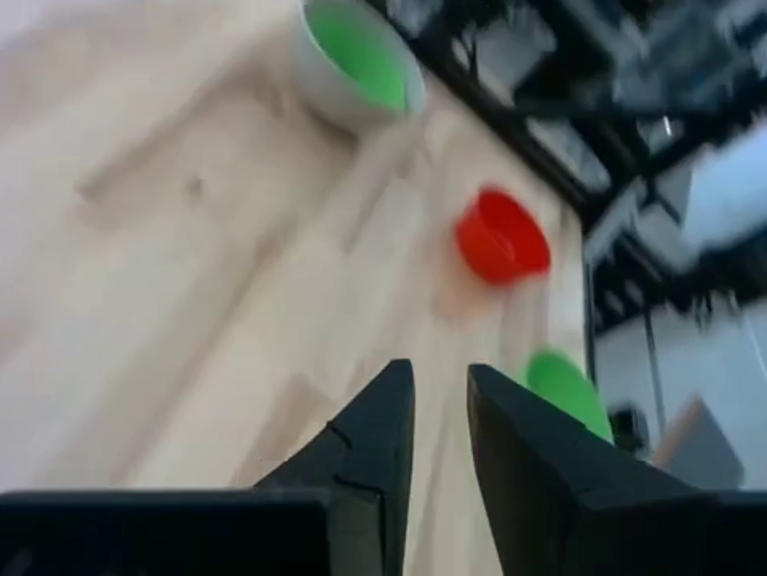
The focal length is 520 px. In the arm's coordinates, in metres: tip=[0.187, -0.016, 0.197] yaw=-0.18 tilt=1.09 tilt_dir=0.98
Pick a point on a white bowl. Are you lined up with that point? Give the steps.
White bowl: at (334, 96)
Spot straight below the gripper: (158, 527)
Offset right in the image ~ 0.048 m
Offset up in the image ~ 0.326 m
Image right, in the arm's axes = (cos(yaw), sin(yaw)) = (cos(-0.18), sin(-0.18)) = (0.984, -0.179)
Image up, in the arm's axes = (-sin(yaw), cos(yaw)) = (0.179, 0.984)
Move = offset right * image right + offset up * image up = 0.048 * (0.984, -0.179) + 0.326 * (0.179, 0.984) = (0.106, 0.312) m
Goal = tip + move = (0.187, -0.016) + (0.106, 0.312) = (0.293, 0.296) m
Length of the move = sqrt(0.106**2 + 0.312**2) = 0.330 m
Lined up (within 0.02 m)? 0.330 >= 0.02, so no
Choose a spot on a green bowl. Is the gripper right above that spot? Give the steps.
Green bowl: at (555, 378)
Spot straight below the gripper: (158, 527)
Offset right in the image ~ 0.305 m
Offset up in the image ~ 0.154 m
Image right, in the arm's axes = (cos(yaw), sin(yaw)) = (cos(-0.18), sin(-0.18)) = (0.984, -0.179)
Image up, in the arm's axes = (-sin(yaw), cos(yaw)) = (0.179, 0.984)
Move = offset right * image right + offset up * image up = 0.305 * (0.984, -0.179) + 0.154 * (0.179, 0.984) = (0.328, 0.097) m
Goal = tip + move = (0.187, -0.016) + (0.328, 0.097) = (0.515, 0.081) m
Length of the move = sqrt(0.328**2 + 0.097**2) = 0.342 m
Lined up (within 0.02 m)? 0.342 >= 0.02, so no
